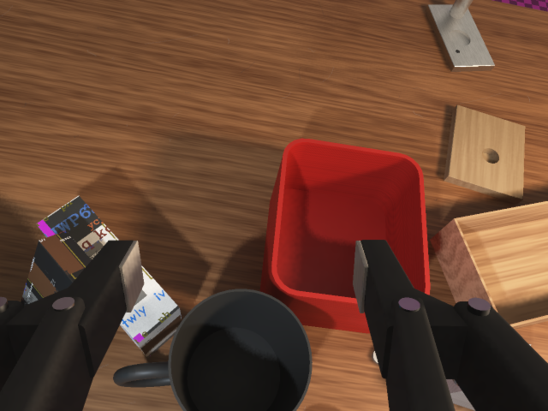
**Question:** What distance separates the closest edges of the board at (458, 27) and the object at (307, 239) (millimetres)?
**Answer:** 219

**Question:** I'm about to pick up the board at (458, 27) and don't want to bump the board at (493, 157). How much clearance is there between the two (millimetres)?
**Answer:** 60

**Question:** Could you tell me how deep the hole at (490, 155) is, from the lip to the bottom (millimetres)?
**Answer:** 10

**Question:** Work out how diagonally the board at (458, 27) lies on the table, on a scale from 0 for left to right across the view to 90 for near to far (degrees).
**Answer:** 81

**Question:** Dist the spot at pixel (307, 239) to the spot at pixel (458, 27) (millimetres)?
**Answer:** 364

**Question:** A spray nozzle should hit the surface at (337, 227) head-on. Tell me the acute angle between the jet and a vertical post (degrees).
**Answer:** 0

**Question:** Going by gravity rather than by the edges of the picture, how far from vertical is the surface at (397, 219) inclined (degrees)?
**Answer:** 0

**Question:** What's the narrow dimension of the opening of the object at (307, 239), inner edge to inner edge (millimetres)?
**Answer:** 112

